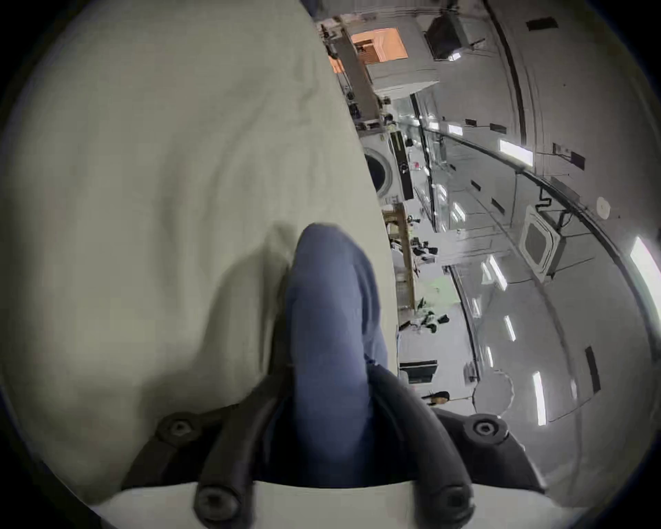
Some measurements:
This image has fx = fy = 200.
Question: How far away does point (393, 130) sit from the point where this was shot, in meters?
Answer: 1.14 m.

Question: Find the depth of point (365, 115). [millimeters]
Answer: 1207 mm.

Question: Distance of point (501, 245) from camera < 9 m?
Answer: Yep.

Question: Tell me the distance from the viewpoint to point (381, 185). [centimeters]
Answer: 146 cm.

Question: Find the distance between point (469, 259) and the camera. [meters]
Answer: 6.25 m.

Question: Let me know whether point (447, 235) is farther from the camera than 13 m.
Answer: Nope.

